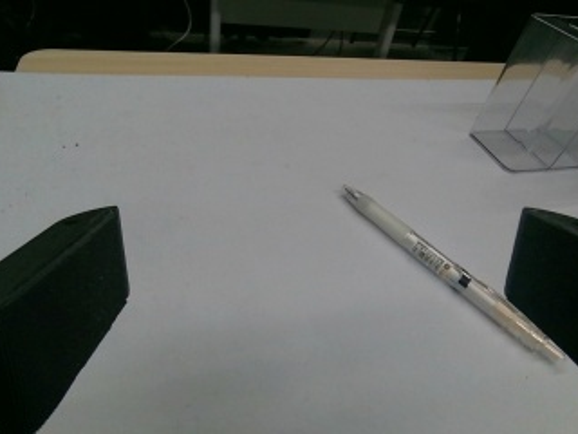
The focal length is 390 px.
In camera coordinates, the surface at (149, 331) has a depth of 18 centimeters.
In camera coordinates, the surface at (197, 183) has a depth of 25 centimeters.
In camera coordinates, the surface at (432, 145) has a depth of 33 centimeters.
